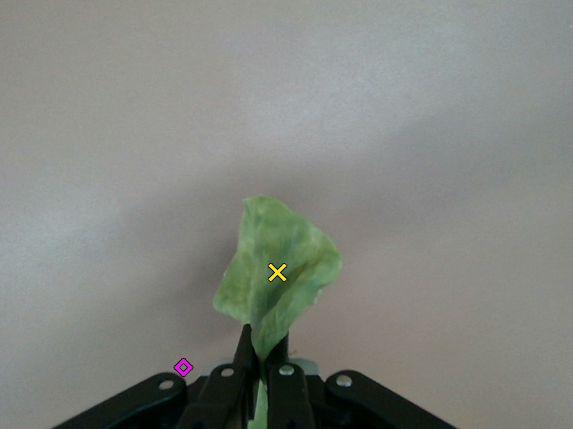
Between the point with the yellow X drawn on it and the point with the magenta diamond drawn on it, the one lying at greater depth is the point with the magenta diamond drawn on it.
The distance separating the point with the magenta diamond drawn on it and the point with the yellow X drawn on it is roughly 9.9 inches.
